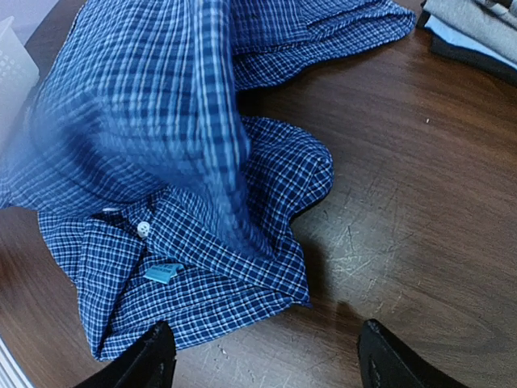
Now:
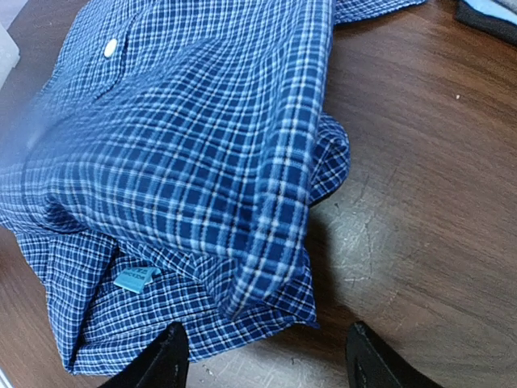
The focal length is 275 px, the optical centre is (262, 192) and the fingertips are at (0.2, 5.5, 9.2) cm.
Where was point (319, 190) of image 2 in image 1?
[310, 197]
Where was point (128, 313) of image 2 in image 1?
[155, 301]
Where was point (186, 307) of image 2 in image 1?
[205, 294]
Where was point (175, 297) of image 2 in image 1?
[196, 286]
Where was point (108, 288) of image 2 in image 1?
[137, 282]
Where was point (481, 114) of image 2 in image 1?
[447, 134]
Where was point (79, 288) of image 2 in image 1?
[111, 282]
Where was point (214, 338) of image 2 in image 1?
[228, 317]
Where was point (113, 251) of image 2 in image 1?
[142, 251]
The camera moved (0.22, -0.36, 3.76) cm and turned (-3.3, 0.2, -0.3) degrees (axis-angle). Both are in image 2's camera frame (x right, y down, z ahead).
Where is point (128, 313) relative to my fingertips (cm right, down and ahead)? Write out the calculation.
Same point in image 1: (155, 301)
Lens distortion: too large to triangulate
Depth ≈ 12.7 cm
Right of the camera ≈ -7.3 cm
Down from the camera ≈ 6.6 cm
Offset = (right, down, depth) - fingertips = (-7.3, 6.6, 12.7) - (0.2, 5.5, 9.2) = (-7.5, 1.1, 3.5) cm
Between the fingers? no
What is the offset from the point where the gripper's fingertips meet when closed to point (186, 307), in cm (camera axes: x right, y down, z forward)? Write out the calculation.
Same point in image 1: (205, 294)
Lens distortion: too large to triangulate
Depth ≈ 12.2 cm
Right of the camera ≈ -3.7 cm
Down from the camera ≈ 5.6 cm
Offset = (right, down, depth) - fingertips = (-3.7, 5.6, 12.2) - (0.2, 5.5, 9.2) = (-3.9, 0.1, 3.0) cm
Between the fingers? no
